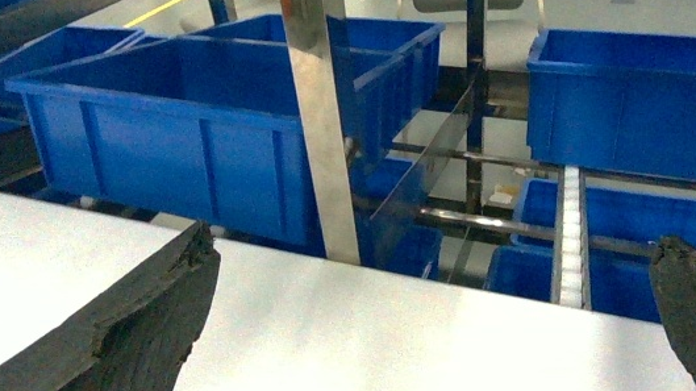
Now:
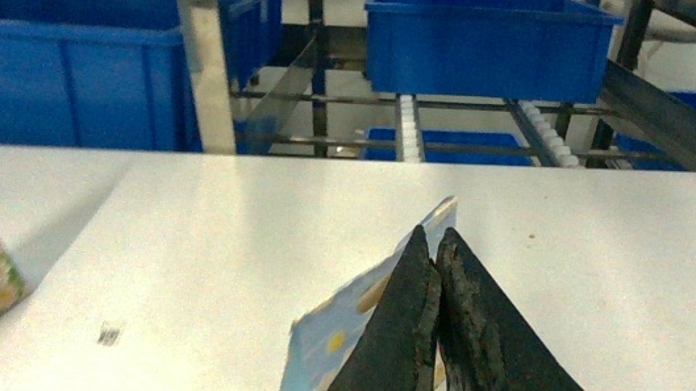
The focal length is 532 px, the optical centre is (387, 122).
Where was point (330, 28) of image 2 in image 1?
[491, 72]
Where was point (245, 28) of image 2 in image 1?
[393, 85]
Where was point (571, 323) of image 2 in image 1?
out of view
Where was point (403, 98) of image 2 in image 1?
[567, 171]
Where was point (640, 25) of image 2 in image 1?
out of view
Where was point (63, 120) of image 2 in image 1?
[203, 194]
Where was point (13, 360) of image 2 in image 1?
out of view
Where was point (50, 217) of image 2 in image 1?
hidden
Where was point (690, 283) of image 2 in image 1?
out of view
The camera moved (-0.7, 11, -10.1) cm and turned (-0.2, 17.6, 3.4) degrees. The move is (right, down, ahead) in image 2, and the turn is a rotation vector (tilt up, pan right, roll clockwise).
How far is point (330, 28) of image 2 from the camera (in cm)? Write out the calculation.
Match in image 1: (491, 72)
Lens distortion: small
With the camera's turn undone = (491, 72) rotated by (0.2, -17.6, -3.4) degrees = (323, 70)
Shift in y = 70 - 28 = 42 px
Pixels from centre = 70 - 122 = -52 px
Depth = (focal length * move down - pixels from centre * move ahead) / shift = (532 * 11 - (-52) * (-10.1)) / 42 = (5852 - 525.2) / 42 = 5326.8 / 42 = 126.8 cm
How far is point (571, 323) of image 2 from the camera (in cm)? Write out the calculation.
Match in image 1: out of view, so can't triangulate
Depth: about 43.2 cm
